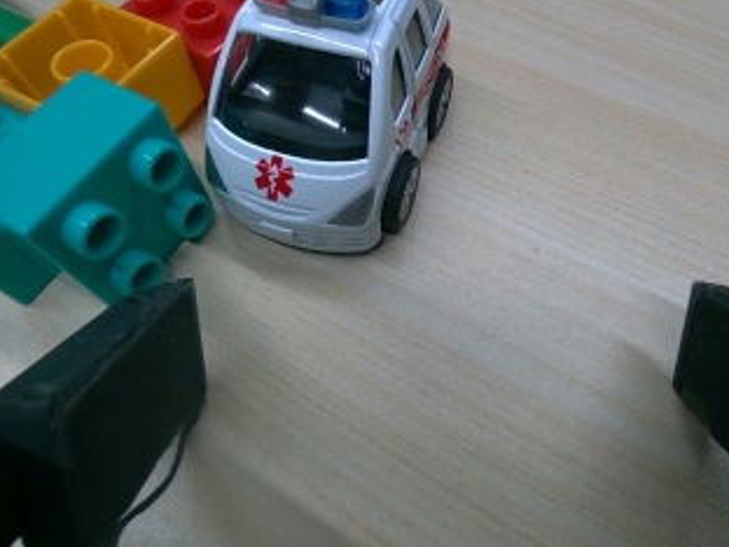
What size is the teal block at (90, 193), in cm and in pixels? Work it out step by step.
Real size ≈ 3.1 cm
Opposite edges: (41, 251), (160, 113)
Size in pixels = √((160 − 41)² + (251 − 113)²) = 182 px
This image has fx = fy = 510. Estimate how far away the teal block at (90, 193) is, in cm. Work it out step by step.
Distance from the camera = focal length × real size / size in pixels = 510 × 3.1 / 182 = 8.7 cm
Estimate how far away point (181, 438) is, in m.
0.093
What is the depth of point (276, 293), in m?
0.108
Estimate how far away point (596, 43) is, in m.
0.144
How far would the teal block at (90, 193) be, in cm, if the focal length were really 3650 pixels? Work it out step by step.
Distance from the camera = focal length × real size / size in pixels = 3650 × 3.1 / 182 = 62.2 cm
